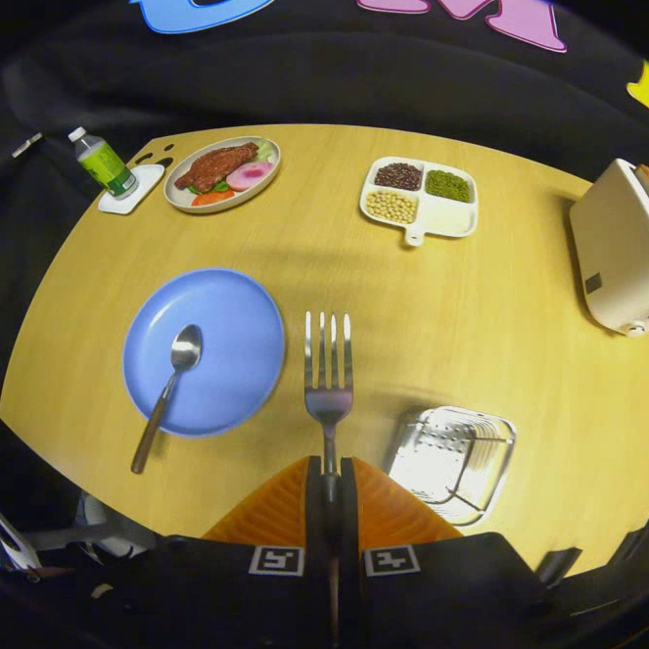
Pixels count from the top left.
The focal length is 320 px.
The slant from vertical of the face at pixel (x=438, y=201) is 86 deg.
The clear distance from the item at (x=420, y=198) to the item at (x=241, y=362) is 17.6 centimetres.
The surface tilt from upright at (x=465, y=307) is 90 deg.
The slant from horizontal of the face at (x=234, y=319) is 8 deg.
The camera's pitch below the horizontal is 67 deg.
